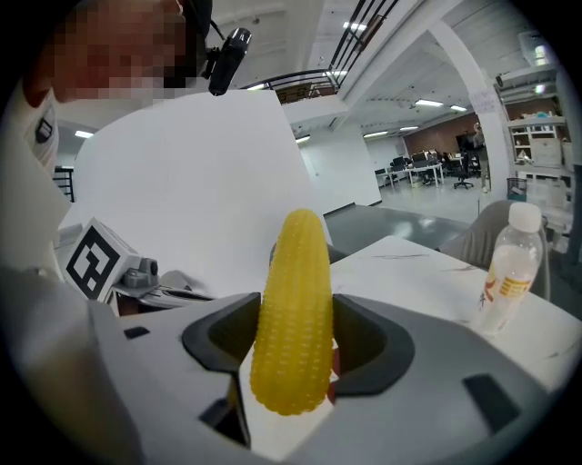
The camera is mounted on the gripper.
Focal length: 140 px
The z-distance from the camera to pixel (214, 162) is 103 cm.
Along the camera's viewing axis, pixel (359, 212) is 338 cm out.
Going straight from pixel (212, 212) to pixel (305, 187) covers 88 cm.
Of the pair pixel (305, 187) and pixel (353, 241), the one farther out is pixel (353, 241).
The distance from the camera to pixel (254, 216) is 121 cm.
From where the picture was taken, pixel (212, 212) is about 115 cm away.
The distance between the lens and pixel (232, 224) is 121 cm.
